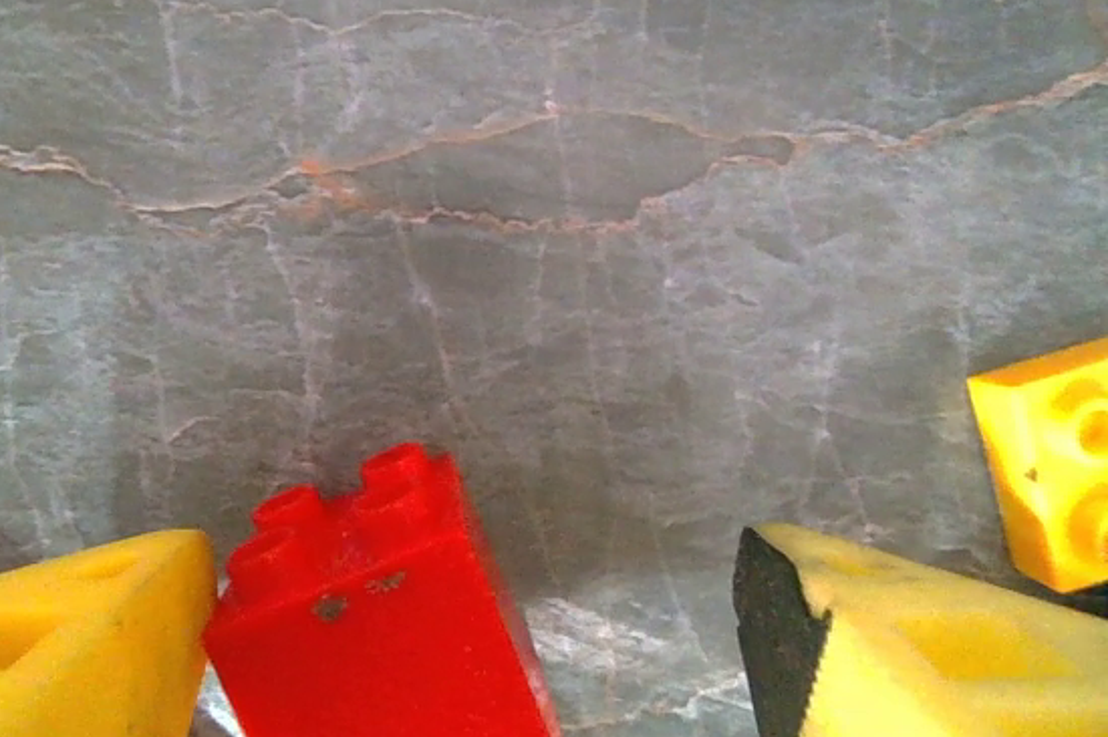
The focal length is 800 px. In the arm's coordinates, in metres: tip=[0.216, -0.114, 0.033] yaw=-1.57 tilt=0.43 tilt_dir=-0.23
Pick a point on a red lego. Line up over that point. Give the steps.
Red lego: pixel (367, 635)
Going straight down, the gripper lands at: (463, 568)
Gap right in the picture ≈ -0.011 m
Gap up in the picture ≈ -0.005 m
Picture right, in the arm's axes = (cos(yaw), sin(yaw)) = (cos(-1.57), sin(-1.57)) = (0.001, -1.000)
Picture up, in the arm's axes = (-sin(yaw), cos(yaw)) = (1.000, 0.001)
Move = gap right × picture right + gap up × picture up = -0.011 × (0.001, -1.000) + (-0.005) × (1.000, 0.001) = (-0.005, 0.011) m
Goal = tip + move = (0.216, -0.114) + (-0.005, 0.011) = (0.211, -0.103) m
Length of the move = √((-0.005)² + 0.011²) = 0.012 m
Lined up before moving (within 0.02 m)? 0.012 < 0.02, so yes
